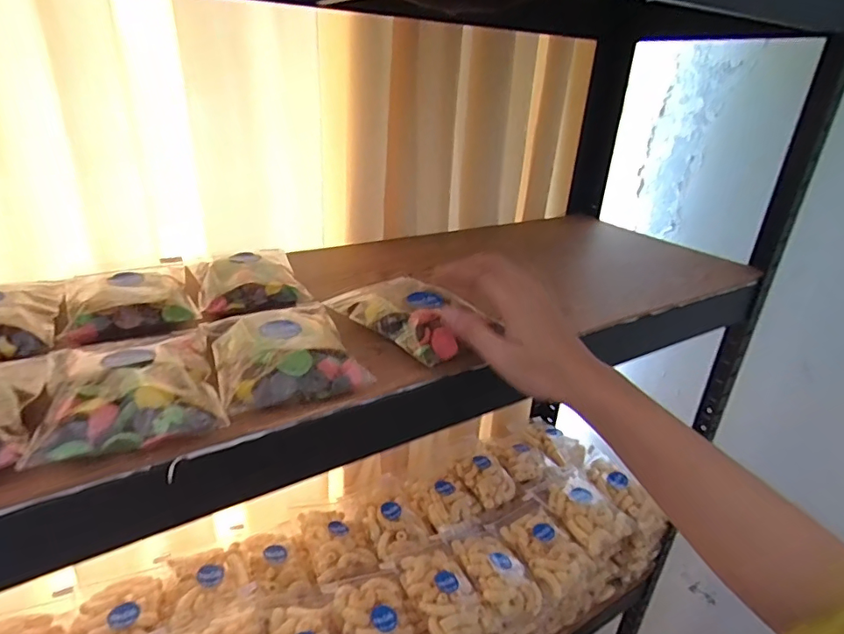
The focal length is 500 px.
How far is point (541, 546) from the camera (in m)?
0.655
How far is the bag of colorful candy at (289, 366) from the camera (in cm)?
35.1
